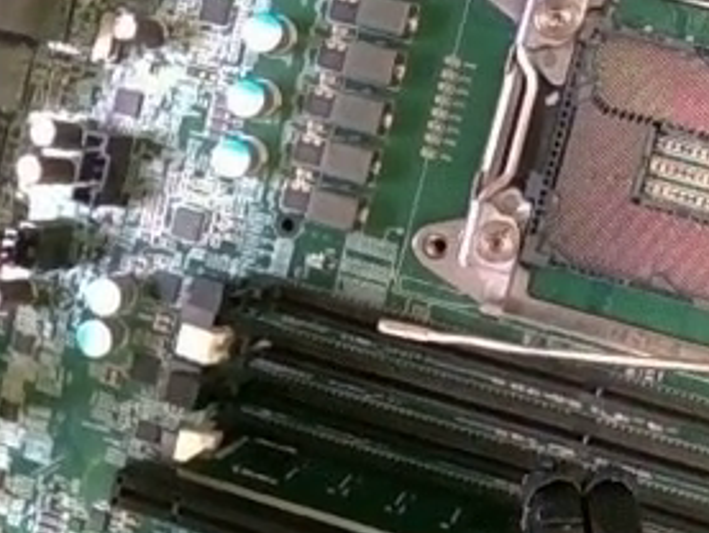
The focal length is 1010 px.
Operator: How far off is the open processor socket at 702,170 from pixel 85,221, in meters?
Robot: 0.133 m.
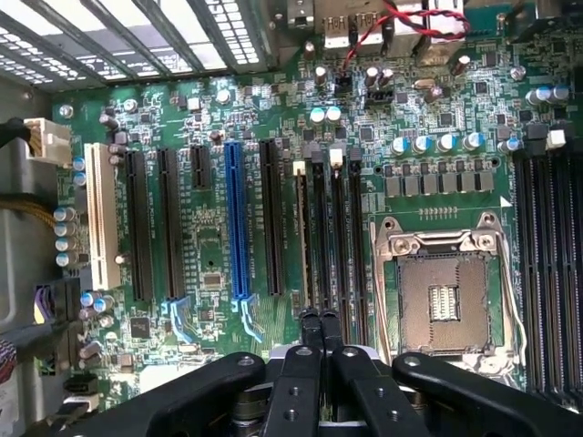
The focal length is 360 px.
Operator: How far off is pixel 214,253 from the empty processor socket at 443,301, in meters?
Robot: 0.137 m.
